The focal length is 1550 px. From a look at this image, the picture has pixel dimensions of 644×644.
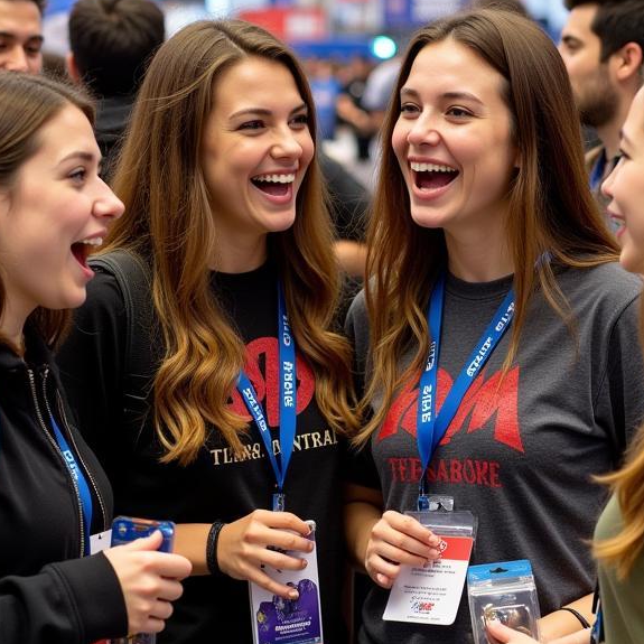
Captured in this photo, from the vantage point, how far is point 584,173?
2.17 metres

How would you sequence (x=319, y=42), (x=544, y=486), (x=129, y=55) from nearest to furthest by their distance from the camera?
(x=544, y=486)
(x=129, y=55)
(x=319, y=42)

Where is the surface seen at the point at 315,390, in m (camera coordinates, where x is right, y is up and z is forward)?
(-0.01, -0.10, 2.23)

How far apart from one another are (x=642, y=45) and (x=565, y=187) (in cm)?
249

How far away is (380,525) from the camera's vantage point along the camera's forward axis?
6.72 feet

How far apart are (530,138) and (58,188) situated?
2.21 feet

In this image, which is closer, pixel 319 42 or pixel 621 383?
pixel 621 383

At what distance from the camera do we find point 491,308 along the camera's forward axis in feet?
7.06

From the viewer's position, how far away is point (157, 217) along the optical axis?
2215 millimetres

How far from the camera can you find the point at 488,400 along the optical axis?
6.72 ft

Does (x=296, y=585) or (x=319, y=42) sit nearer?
(x=296, y=585)

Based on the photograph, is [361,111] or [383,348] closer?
[383,348]

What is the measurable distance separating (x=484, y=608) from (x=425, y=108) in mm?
695

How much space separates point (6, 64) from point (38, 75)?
2242 millimetres

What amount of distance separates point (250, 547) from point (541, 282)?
1.74ft

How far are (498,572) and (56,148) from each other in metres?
0.77

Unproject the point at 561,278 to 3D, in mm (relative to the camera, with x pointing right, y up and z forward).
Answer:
(331, 60, 2130)

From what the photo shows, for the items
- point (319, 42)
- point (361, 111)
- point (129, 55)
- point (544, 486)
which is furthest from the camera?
point (319, 42)

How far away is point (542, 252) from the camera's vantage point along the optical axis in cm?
213

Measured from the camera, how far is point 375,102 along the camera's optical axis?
42.2 ft

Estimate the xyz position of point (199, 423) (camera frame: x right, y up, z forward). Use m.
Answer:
(-0.17, -0.14, 2.10)

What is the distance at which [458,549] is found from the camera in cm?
202

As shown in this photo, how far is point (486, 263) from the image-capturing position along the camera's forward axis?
219 centimetres
